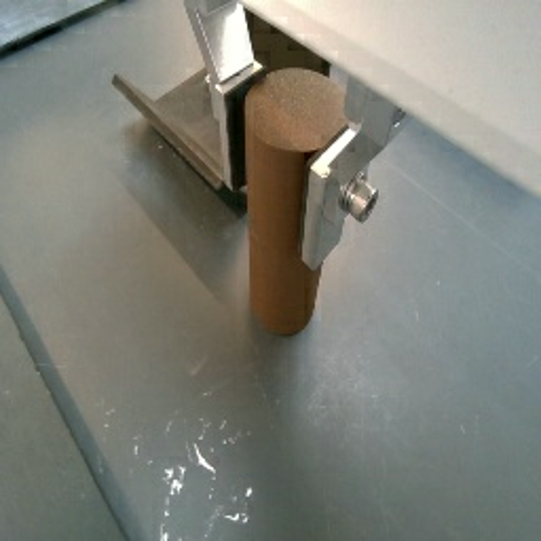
> Quick one: pixel (334, 220) nearer the lens than pixel (290, 472)?
1) No
2) Yes
2
> Would pixel (157, 343) be more than 410 millimetres from the camera in this shot?
1) Yes
2) No
2
> How do pixel (81, 282) and pixel (282, 265) compare, which is closer to the camera?
1) pixel (81, 282)
2) pixel (282, 265)
2
